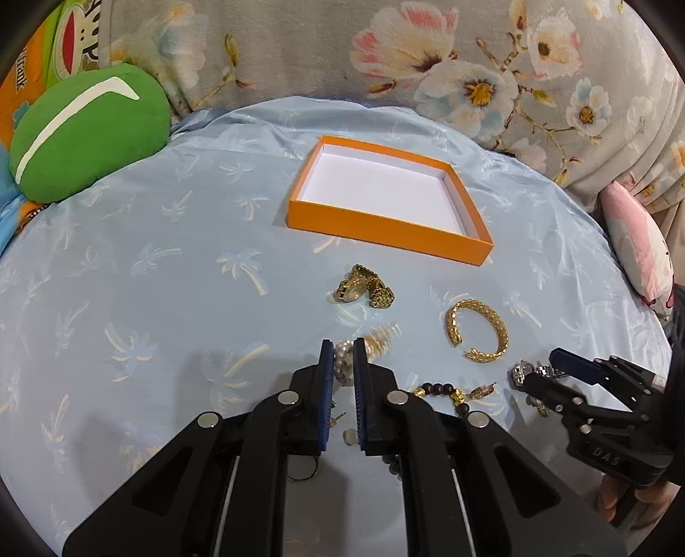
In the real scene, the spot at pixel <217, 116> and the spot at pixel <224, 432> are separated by 553 mm, point to point.
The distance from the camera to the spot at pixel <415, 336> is 186 mm.
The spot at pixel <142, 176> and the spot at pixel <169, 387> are 307 mm apart.
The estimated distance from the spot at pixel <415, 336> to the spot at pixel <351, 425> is 82 mm.
